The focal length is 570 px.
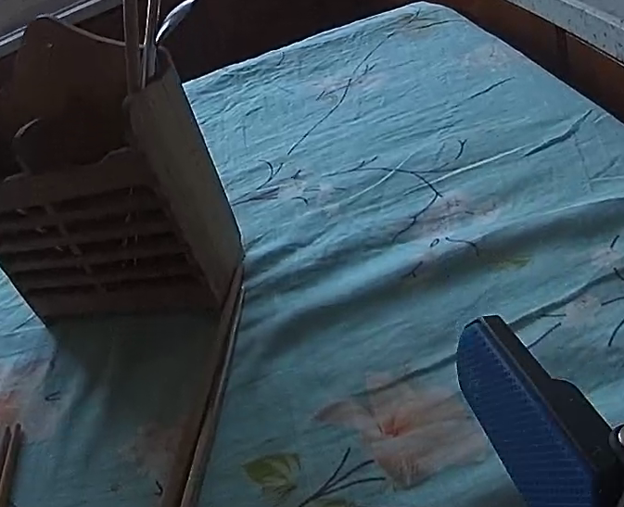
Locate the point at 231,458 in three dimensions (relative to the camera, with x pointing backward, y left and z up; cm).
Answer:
(-25.5, 3.4, -9.7)

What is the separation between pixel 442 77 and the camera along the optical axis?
1.577 feet

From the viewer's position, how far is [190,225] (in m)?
0.304

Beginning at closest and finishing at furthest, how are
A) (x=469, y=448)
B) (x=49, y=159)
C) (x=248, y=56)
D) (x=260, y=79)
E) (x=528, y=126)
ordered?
1. (x=469, y=448)
2. (x=49, y=159)
3. (x=528, y=126)
4. (x=260, y=79)
5. (x=248, y=56)

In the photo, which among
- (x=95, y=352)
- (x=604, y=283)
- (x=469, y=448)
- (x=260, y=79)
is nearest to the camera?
(x=469, y=448)

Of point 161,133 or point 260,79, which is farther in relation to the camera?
point 260,79

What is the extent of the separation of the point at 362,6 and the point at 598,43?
3.135ft

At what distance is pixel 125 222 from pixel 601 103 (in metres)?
0.383

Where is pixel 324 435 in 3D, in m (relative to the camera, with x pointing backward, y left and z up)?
(-0.253, -0.008, -0.083)

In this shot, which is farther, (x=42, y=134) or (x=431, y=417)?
(x=42, y=134)

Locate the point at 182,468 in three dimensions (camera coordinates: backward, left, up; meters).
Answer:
(-0.253, 0.057, -0.104)

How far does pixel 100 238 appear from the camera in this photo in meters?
0.306

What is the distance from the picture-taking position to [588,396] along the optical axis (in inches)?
8.79

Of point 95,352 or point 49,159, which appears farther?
point 95,352

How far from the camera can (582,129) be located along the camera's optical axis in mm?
362

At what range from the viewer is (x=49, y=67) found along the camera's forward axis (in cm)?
30.5

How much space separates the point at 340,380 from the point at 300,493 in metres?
0.062

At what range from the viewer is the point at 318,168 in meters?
0.427

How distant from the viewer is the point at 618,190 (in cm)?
30.6

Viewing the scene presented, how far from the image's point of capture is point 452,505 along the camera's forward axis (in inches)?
8.17

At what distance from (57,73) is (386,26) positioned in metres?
0.407

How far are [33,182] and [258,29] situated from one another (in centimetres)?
113.4

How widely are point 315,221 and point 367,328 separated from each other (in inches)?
4.10
